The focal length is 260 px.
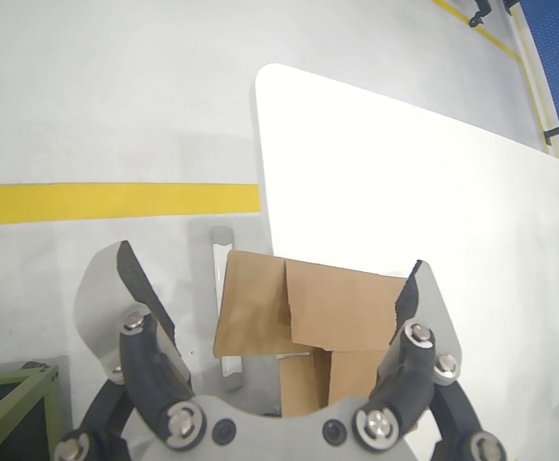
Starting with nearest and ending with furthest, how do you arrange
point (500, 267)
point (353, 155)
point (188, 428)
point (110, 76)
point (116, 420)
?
1. point (188, 428)
2. point (116, 420)
3. point (353, 155)
4. point (500, 267)
5. point (110, 76)

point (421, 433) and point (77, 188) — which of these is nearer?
point (421, 433)

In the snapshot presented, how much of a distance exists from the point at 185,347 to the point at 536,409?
2.755ft

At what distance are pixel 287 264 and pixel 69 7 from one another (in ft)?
3.582

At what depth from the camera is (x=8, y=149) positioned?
62.8cm

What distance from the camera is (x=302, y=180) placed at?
0.788 feet

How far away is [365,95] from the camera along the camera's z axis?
301 millimetres

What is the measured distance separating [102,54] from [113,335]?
3.312ft

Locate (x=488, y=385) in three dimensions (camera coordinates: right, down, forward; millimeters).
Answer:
(318, 234, 353)

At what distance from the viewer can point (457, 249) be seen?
351 mm

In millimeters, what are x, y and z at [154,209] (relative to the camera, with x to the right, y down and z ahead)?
(-369, -62, 764)

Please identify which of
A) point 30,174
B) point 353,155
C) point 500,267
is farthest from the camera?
point 30,174

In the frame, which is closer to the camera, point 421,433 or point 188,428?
point 188,428

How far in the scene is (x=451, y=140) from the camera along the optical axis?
15.02 inches

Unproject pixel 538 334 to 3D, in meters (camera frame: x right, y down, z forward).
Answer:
(0.532, 0.209, 0.474)

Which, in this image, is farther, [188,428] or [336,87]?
[336,87]

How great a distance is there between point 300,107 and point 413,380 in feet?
0.808

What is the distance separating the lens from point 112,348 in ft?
0.258

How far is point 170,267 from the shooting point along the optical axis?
2.459 ft

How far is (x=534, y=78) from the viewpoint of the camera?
2.583 meters

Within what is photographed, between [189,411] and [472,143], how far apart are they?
1.732 ft

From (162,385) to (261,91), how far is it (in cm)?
24.1

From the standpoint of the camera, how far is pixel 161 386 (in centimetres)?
6.4
